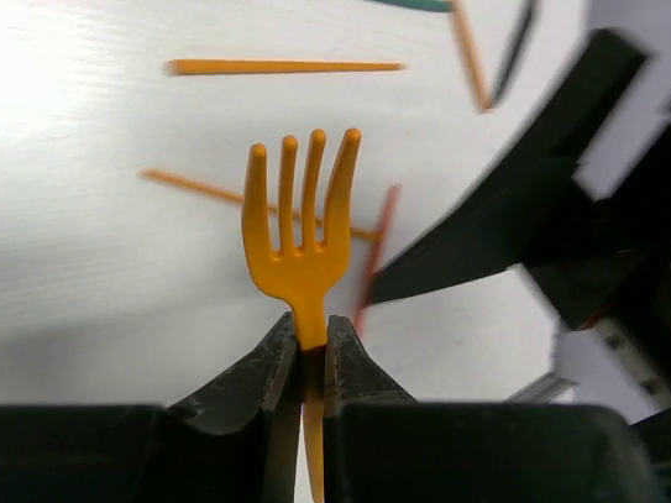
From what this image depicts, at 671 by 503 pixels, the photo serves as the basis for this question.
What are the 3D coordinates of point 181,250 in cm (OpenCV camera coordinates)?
(-9.0, -0.1, 28.2)

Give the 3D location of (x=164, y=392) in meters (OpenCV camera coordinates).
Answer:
(-0.102, 0.085, 0.287)

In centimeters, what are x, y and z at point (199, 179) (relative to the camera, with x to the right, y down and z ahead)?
(-7.9, -4.1, 28.4)

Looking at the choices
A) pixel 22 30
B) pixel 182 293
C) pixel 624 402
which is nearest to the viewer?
pixel 22 30

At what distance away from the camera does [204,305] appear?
0.975ft

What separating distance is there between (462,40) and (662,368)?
0.341m

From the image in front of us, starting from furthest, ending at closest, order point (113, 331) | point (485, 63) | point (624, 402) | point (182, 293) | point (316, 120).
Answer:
1. point (624, 402)
2. point (485, 63)
3. point (316, 120)
4. point (182, 293)
5. point (113, 331)

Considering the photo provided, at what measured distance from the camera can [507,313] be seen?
0.555 meters

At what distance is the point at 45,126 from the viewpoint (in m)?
0.228

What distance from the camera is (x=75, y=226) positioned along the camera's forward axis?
0.797 ft

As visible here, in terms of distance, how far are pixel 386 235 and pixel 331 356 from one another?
296mm

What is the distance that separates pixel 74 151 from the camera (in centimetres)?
23.8

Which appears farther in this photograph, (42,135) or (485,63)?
(485,63)

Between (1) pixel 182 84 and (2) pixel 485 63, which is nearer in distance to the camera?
(1) pixel 182 84

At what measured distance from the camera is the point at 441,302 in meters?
0.464

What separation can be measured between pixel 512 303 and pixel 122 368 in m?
0.438

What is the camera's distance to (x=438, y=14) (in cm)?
40.2

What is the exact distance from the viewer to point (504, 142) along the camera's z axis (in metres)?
0.498

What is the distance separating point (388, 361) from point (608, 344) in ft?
0.824

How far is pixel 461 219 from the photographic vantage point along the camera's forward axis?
176 mm

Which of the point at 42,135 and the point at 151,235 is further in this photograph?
the point at 151,235

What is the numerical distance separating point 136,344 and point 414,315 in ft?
0.815

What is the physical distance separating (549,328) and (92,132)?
591 mm
